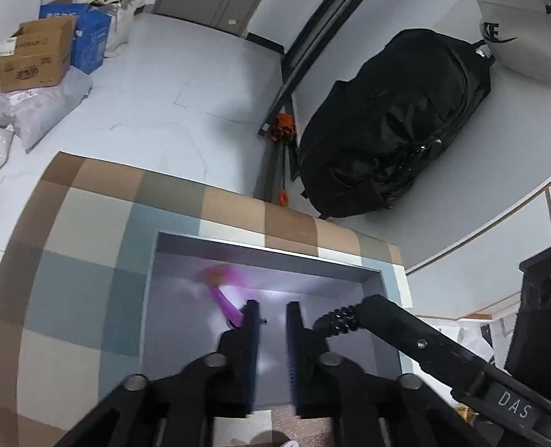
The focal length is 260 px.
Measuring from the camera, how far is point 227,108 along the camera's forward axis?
109.6cm

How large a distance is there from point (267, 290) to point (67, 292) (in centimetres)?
16.2

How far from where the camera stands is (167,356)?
14.7 cm

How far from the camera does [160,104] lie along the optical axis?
90.8 centimetres

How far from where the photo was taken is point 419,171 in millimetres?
413

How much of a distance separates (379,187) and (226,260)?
0.356 meters

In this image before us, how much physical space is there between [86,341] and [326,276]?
188mm

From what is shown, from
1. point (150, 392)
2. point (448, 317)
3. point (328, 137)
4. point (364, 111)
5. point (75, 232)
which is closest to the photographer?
point (150, 392)

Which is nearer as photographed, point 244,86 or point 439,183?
point 439,183

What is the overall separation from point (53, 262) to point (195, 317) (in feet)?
0.390

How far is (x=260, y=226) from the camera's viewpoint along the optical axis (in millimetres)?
256

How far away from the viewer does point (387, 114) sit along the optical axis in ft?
1.186

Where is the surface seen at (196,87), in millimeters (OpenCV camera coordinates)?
(-368, -654, 1081)

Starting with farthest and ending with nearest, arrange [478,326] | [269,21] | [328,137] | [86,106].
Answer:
[269,21]
[478,326]
[86,106]
[328,137]

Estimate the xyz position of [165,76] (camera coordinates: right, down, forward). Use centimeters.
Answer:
(-52.0, -72.2, 103.0)

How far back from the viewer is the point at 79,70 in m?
0.667

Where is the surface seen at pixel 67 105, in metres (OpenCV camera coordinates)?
(-0.714, -0.433, 0.619)

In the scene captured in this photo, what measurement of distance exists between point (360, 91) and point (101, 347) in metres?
0.533

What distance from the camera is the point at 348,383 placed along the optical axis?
0.062 metres

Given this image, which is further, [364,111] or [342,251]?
[364,111]

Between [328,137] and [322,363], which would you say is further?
[328,137]

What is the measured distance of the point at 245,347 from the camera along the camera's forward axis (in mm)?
83

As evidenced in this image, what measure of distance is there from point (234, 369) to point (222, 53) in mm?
1858
